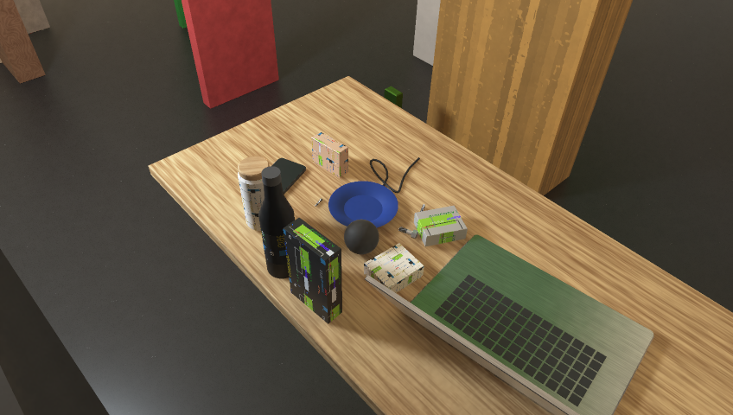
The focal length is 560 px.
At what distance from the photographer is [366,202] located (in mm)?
1166

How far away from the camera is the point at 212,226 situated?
1114 mm

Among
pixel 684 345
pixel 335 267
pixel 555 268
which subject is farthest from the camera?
pixel 555 268

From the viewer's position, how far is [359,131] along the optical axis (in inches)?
53.15

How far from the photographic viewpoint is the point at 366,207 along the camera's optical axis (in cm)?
115.5

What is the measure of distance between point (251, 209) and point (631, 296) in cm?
71.9

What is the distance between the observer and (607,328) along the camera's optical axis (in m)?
0.94

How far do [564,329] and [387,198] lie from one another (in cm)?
43.1

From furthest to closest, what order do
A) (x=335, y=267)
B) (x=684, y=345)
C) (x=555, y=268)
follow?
(x=555, y=268)
(x=684, y=345)
(x=335, y=267)

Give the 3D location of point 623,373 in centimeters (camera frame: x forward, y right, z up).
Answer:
(88.5, 40.9, -26.3)

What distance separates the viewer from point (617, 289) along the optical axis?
1.02m

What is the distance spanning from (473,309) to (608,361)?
0.23 m

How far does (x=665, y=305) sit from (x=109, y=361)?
172.9 centimetres

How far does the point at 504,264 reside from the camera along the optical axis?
1.04 meters

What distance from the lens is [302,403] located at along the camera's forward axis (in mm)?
1822

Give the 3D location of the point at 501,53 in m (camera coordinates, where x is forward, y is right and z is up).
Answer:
(2.278, 0.554, 0.631)

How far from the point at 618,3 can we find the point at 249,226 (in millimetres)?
1636

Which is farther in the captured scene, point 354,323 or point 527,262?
point 527,262

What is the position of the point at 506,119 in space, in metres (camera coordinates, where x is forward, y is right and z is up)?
(2.426, 0.608, 0.382)

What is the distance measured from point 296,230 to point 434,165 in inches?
19.08

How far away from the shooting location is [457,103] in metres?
2.60

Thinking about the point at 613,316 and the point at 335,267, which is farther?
the point at 613,316
